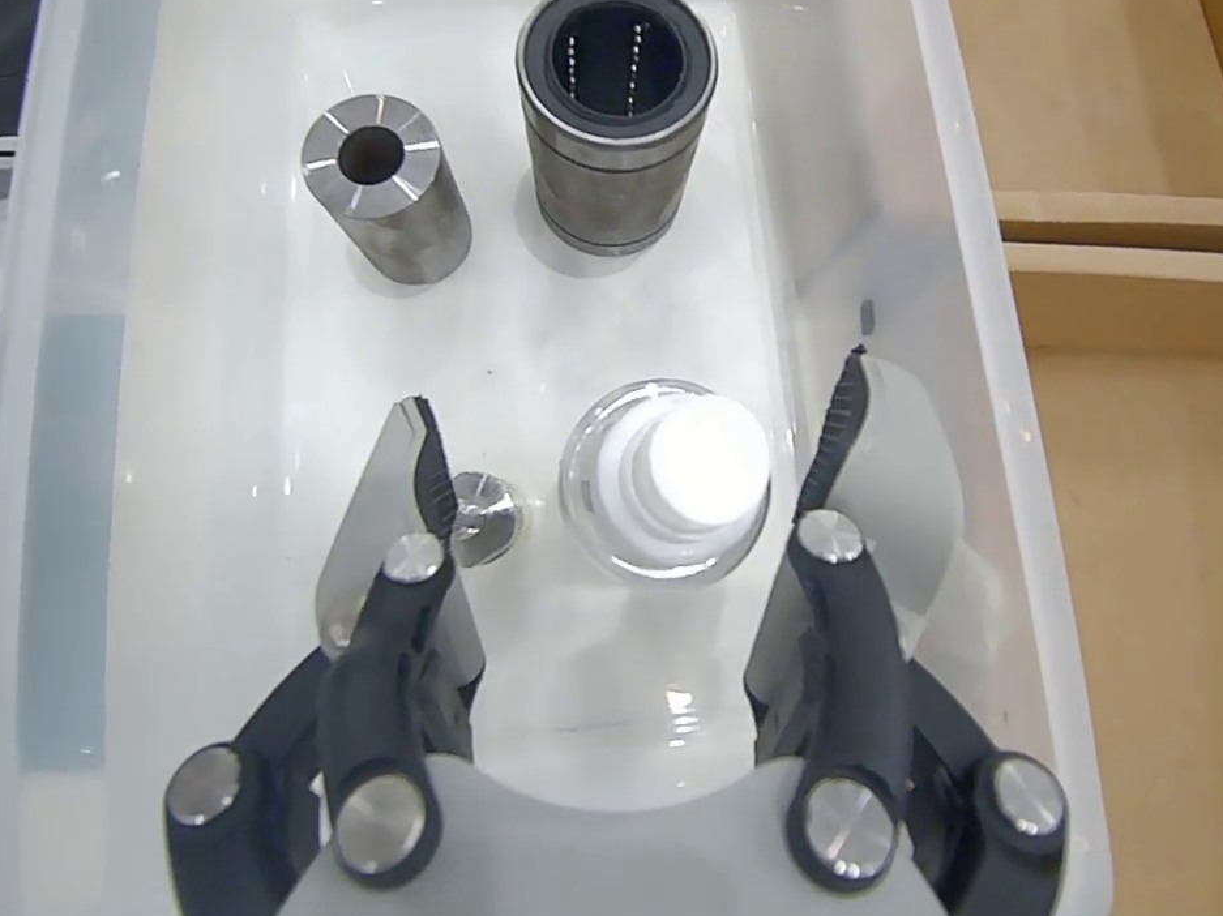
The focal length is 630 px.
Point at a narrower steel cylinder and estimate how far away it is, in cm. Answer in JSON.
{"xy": [387, 191], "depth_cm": 16.8}
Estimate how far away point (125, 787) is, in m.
0.123
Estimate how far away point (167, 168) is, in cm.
15.9
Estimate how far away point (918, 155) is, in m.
0.139
